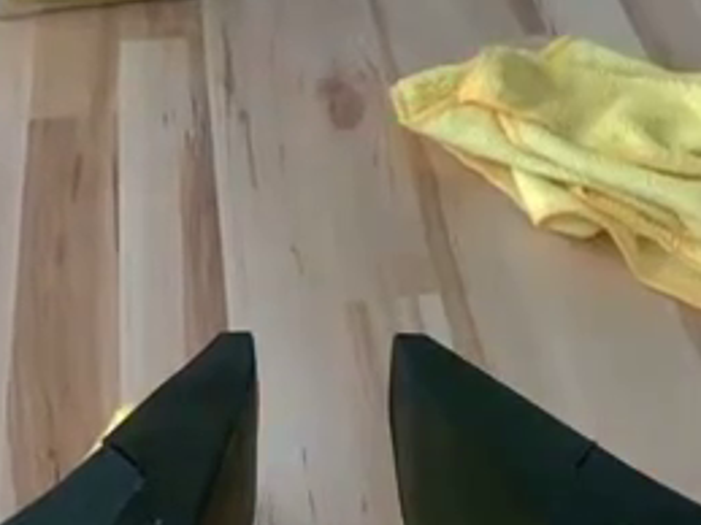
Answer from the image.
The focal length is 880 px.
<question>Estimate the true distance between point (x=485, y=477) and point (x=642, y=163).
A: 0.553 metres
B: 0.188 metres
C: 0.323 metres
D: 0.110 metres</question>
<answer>C</answer>
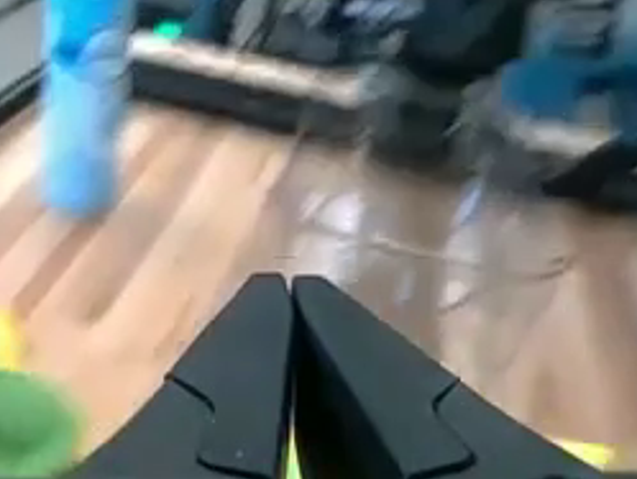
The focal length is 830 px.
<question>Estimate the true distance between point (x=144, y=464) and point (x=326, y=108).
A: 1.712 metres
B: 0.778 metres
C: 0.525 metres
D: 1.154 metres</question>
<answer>B</answer>
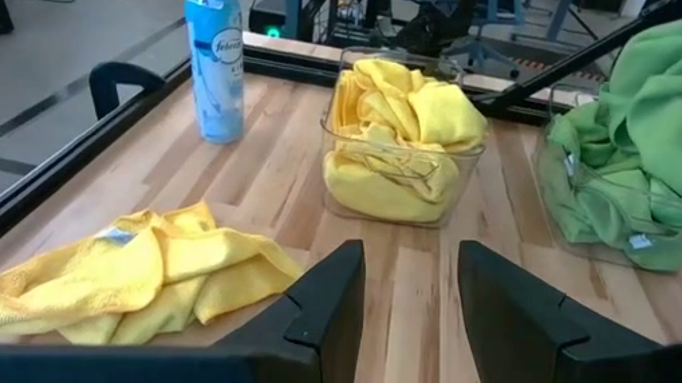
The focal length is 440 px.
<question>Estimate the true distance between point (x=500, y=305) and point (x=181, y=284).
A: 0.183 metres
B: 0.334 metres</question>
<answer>B</answer>
